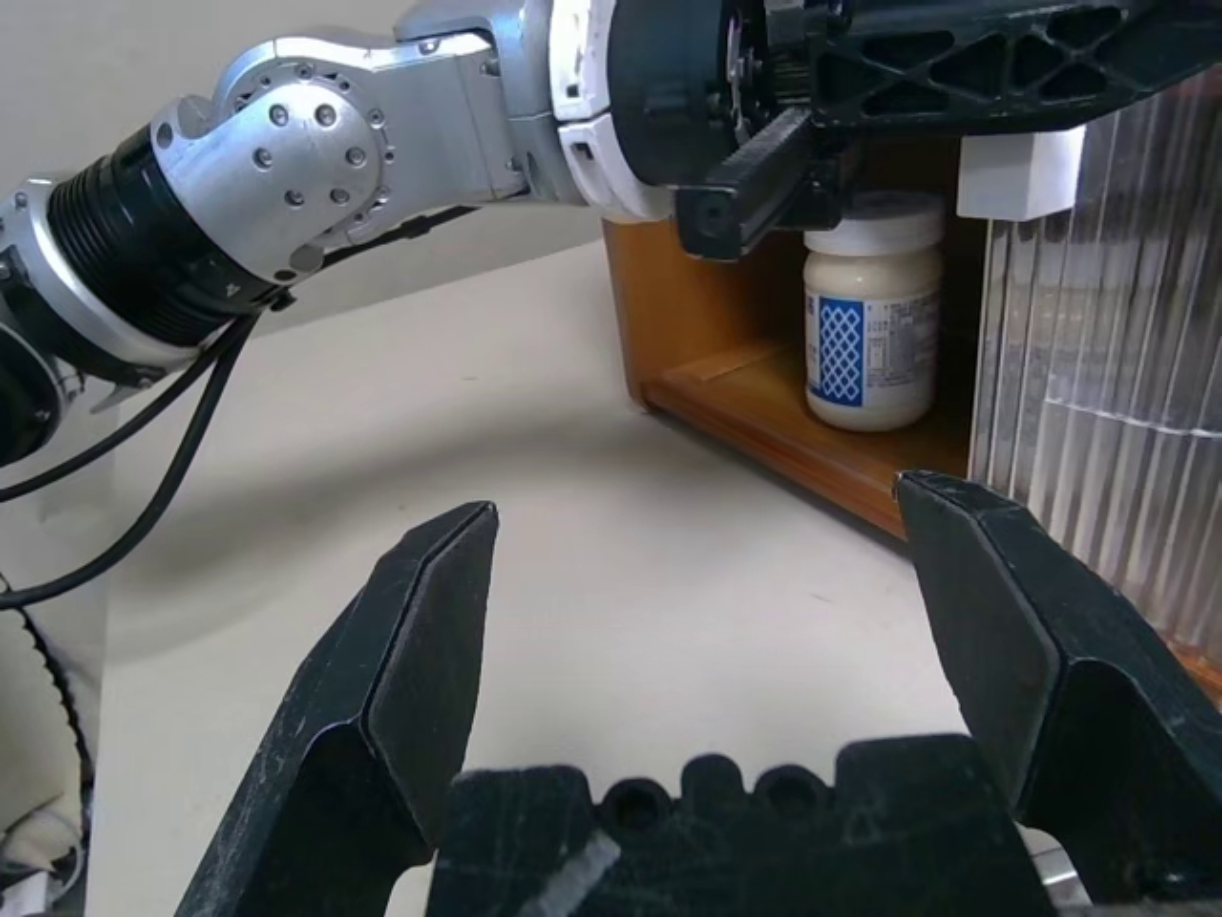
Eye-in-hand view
I'd like the real length of the white bottle located at (x=871, y=268), please. [centimetres] Leave out the unit.
9.0
